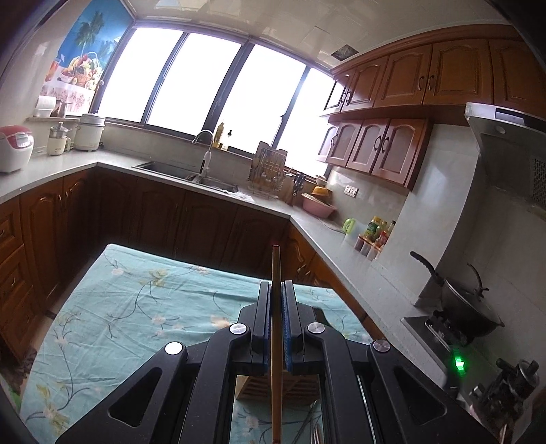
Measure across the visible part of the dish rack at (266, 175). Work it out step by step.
Physical size ≈ 28.3 cm
Opposite edges: (251, 165), (284, 175)
Apparent size = √((284 − 251)² + (175 − 165)²) = 34 px
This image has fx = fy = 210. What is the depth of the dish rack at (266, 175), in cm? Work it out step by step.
Distance from the camera = focal length × physical size ÷ apparent size = 210 × 28.3 ÷ 34 = 174.8 cm
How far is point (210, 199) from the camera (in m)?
1.26
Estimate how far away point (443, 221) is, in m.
0.71
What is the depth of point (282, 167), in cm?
168.0
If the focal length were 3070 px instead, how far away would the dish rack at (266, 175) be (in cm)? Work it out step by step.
Distance from the camera = focal length × physical size ÷ apparent size = 3070 × 28.3 ÷ 34 = 2555.3 cm
